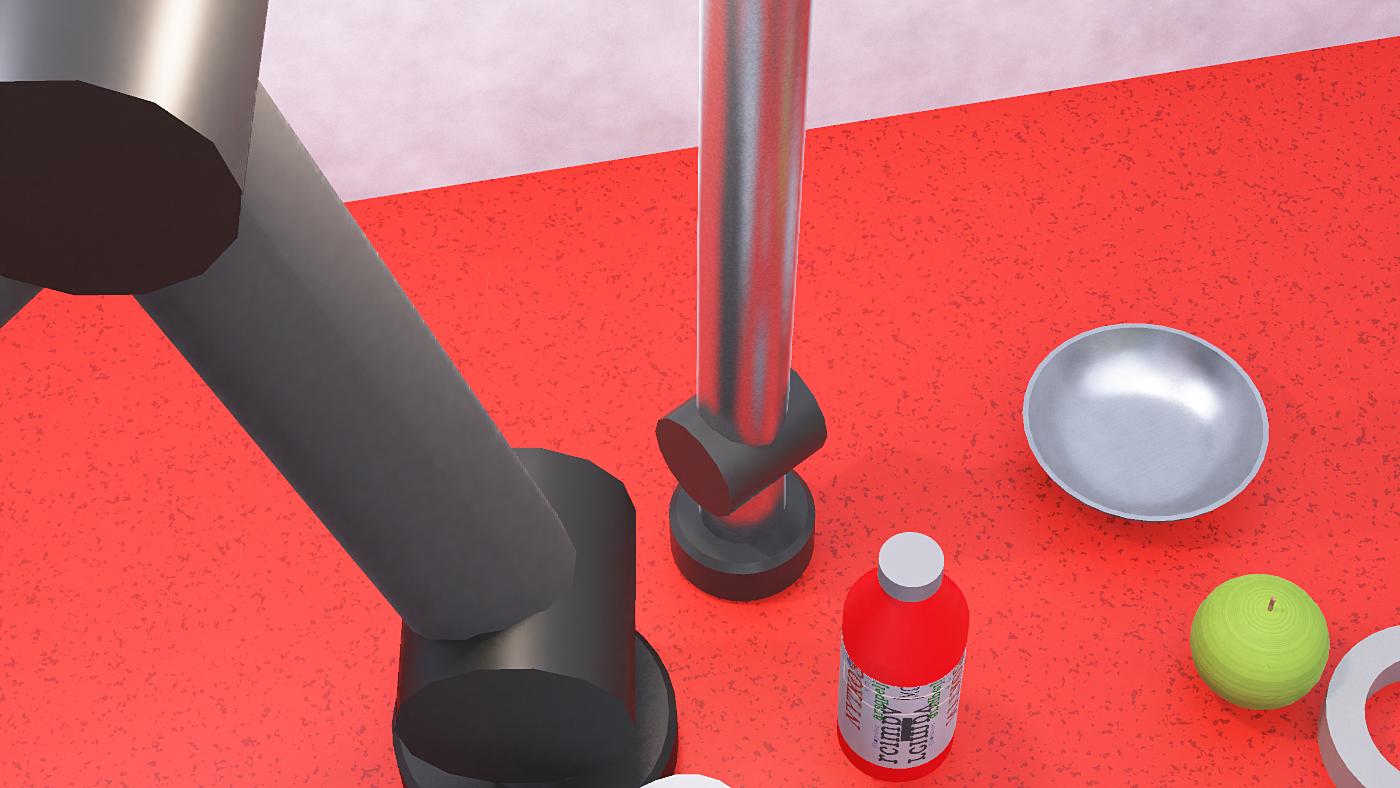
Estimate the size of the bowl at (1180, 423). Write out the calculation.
Actual size ≈ 13.1 cm
Opposite edges: (1024, 423), (1267, 423)
Size in pixels = 1267 - 1024 = 243 px
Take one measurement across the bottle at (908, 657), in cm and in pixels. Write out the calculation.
Actual size ≈ 5.8 cm
Opposite edges: (841, 652), (963, 662)
Size in pixels = √((963 - 841)² + (662 - 652)²) = 122 px
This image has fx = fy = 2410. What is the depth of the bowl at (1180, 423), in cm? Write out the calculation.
Depth = focal length · actual size / size in pixels = 2410 · 13.1 / 243 = 129.9 cm
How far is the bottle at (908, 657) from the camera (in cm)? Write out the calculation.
Depth = focal length · actual size / size in pixels = 2410 · 5.8 / 122 = 114.6 cm
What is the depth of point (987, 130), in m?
1.480
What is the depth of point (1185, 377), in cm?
134.7
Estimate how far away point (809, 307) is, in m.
1.401
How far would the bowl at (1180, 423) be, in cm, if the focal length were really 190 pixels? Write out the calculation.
Depth = focal length · actual size / size in pixels = 190 · 13.1 / 243 = 10.2 cm
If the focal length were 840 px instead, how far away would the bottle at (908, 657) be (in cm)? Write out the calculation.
Depth = focal length · actual size / size in pixels = 840 · 5.8 / 122 = 39.9 cm
